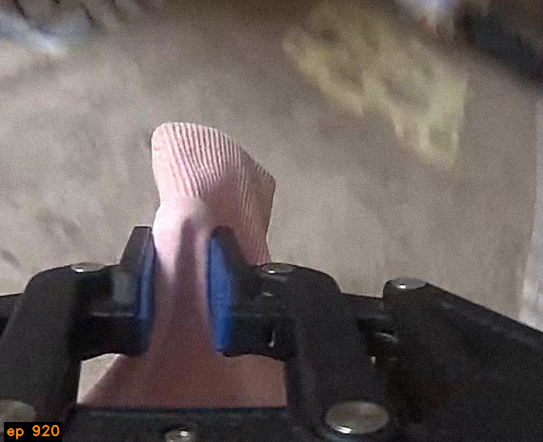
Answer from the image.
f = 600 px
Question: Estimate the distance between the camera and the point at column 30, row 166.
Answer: Approximately 9 in

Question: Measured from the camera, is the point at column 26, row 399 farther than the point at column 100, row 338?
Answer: No

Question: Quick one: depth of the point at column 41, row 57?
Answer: Approximately 11 in

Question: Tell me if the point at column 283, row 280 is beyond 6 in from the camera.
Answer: No

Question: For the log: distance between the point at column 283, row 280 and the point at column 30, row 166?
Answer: Approximately 7 in

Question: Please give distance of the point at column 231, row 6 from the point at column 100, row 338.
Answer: Approximately 13 in

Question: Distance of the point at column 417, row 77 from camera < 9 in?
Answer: No

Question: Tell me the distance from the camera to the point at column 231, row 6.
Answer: Approximately 15 in

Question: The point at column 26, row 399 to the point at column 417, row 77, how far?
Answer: Approximately 16 in

